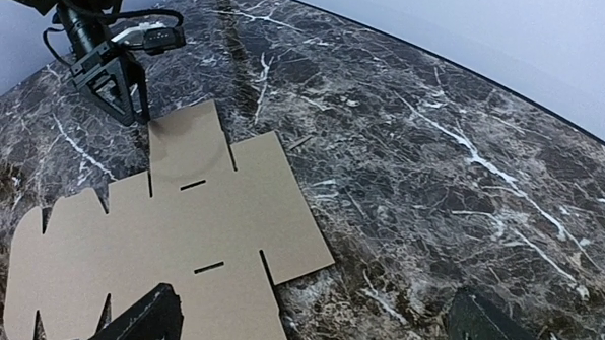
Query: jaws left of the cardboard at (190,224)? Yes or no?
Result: no
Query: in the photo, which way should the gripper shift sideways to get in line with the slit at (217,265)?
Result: left
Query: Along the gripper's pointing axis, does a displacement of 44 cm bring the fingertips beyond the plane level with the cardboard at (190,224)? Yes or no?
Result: yes
